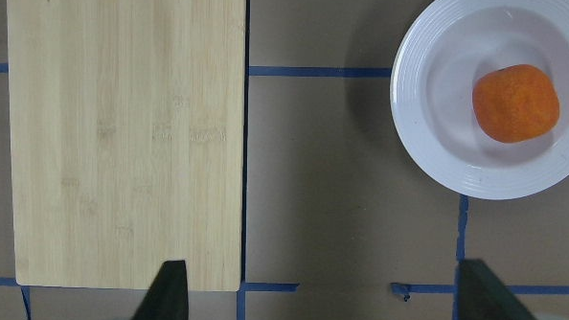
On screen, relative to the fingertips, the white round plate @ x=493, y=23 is higher.
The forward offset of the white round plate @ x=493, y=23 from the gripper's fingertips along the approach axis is 293 mm.
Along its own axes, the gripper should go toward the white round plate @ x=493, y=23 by 196 mm to the right and 115 mm up.
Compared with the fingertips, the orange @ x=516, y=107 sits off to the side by 196 mm to the right.
